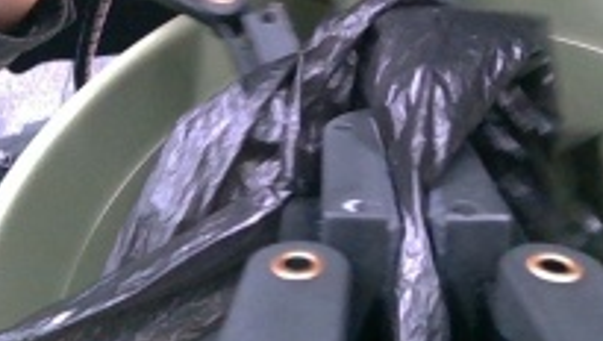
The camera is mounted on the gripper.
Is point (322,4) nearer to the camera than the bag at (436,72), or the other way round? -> The bag at (436,72) is closest.
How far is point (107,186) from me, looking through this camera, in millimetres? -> The camera is 198 mm from point (107,186).
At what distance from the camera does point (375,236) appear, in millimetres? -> Estimated at 79 mm.
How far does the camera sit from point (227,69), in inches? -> Roughly 8.7 in from the viewpoint.
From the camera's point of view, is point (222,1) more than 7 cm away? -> yes
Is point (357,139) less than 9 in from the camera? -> yes
